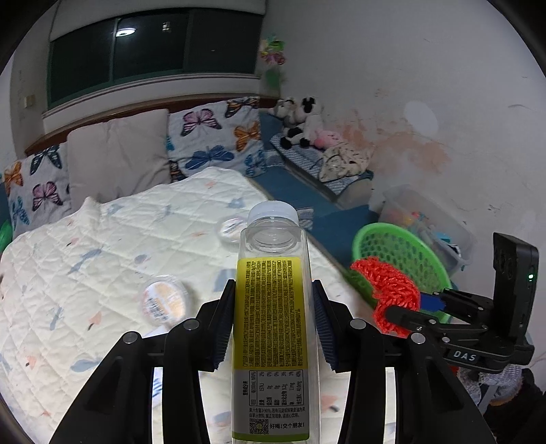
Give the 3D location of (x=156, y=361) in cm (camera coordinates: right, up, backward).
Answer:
(-4.7, -5.2, -6.4)

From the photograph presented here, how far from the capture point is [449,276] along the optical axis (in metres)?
0.557

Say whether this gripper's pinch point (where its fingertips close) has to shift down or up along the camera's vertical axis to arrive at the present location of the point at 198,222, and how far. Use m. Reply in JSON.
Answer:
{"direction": "up", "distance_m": 0.054}

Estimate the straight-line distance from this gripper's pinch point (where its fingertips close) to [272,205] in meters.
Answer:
0.057

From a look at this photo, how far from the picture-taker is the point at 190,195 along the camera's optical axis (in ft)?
1.468

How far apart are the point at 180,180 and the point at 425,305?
3.594 feet

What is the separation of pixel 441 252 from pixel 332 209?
0.588 m

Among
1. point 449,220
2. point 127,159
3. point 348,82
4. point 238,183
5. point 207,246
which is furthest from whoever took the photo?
point 348,82

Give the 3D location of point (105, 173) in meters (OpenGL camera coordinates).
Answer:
(-0.795, 0.280, -0.741)

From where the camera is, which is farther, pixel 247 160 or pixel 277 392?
pixel 247 160

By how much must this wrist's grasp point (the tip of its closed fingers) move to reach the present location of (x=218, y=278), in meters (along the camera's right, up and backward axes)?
(-0.079, -0.032, -0.165)

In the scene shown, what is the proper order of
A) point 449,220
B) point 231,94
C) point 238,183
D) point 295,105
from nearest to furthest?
point 238,183 → point 449,220 → point 295,105 → point 231,94

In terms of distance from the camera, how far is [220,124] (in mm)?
989

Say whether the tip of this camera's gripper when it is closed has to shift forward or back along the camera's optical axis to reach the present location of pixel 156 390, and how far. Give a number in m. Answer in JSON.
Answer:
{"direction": "forward", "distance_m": 0.025}

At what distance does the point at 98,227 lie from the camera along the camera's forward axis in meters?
0.326

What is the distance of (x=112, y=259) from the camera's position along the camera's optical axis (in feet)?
0.929

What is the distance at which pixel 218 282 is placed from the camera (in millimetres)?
290

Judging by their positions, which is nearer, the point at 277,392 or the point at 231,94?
the point at 277,392

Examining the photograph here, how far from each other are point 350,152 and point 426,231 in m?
0.632

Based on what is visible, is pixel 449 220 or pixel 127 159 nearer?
pixel 449 220

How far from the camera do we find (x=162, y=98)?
51.43 inches

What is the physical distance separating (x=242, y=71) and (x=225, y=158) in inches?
49.91

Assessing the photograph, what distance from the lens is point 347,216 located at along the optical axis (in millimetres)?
1003

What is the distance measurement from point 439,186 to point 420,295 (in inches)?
34.43

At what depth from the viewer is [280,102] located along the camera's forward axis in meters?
1.218

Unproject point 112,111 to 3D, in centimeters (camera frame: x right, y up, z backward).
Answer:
(-125.0, 94.6, -107.2)

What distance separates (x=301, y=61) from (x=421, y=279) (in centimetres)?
156.2
